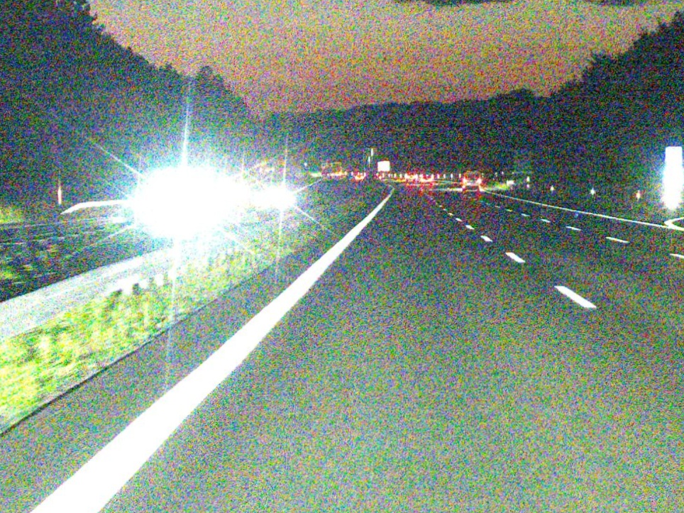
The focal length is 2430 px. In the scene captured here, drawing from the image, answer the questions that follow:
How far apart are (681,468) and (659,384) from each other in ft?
18.0

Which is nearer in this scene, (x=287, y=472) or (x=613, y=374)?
(x=287, y=472)

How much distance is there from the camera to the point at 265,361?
69.4ft

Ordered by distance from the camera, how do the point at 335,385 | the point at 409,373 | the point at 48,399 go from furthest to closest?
the point at 409,373 → the point at 335,385 → the point at 48,399

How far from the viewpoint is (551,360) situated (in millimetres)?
21637

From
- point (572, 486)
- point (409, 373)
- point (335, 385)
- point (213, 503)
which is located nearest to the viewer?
point (213, 503)

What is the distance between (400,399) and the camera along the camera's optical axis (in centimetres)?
1803

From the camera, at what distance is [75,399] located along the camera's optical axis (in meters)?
18.6

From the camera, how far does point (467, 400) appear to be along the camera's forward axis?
1772 centimetres

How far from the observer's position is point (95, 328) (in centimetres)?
2357

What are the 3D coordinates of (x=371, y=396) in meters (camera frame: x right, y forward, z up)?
(0.22, 17.97, -1.03)

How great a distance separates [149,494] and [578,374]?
8429 millimetres

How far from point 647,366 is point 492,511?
963 cm

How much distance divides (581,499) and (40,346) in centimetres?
966

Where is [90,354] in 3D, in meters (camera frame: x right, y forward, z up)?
(-2.24, 21.79, -0.87)

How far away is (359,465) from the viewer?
1373 centimetres

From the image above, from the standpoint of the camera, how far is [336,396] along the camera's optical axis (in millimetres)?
17981

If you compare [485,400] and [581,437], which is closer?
[581,437]

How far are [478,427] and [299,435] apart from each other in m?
1.38

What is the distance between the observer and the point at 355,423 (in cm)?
1599

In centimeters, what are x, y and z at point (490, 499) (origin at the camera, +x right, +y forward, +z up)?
(74, 1211, -120)

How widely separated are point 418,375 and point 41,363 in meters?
3.08

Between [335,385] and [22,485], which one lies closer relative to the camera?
[22,485]
